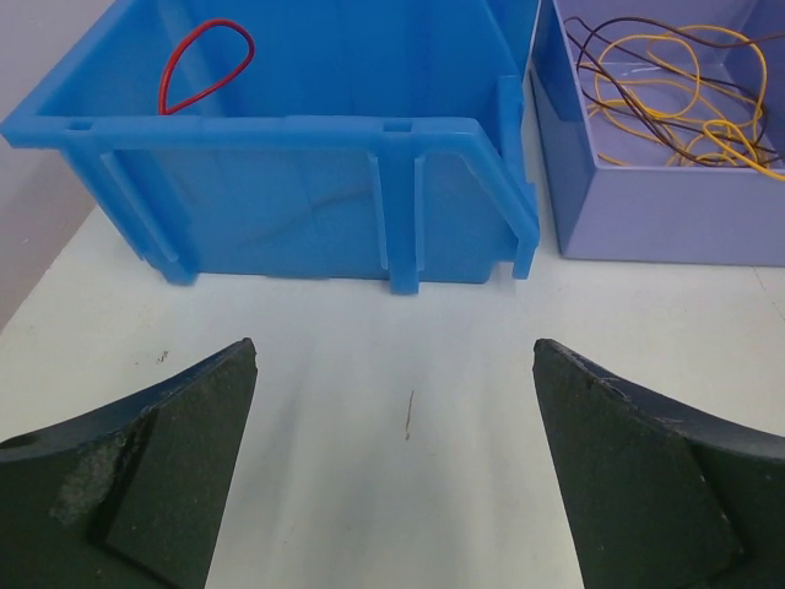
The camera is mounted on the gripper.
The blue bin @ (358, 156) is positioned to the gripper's left.
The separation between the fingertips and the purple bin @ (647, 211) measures 18.5 cm.
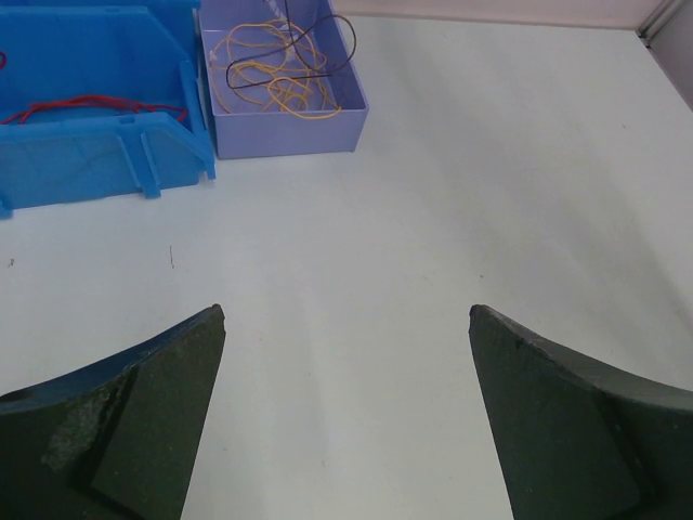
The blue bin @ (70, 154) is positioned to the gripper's left.
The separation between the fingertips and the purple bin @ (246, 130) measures 35.6 cm.
